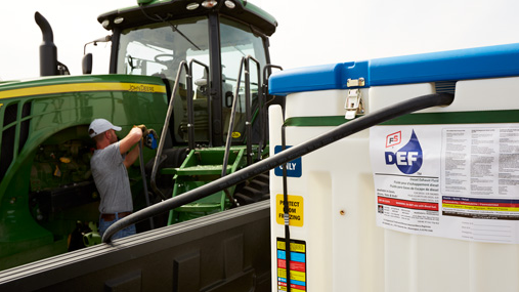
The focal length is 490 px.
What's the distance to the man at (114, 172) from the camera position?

4.31 m

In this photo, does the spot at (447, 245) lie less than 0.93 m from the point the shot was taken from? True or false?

false

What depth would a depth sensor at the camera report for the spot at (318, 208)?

2.04 m

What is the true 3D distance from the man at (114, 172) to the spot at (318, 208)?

2.72 m

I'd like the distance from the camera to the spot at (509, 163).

1.72 m

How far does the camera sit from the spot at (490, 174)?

1.75 m

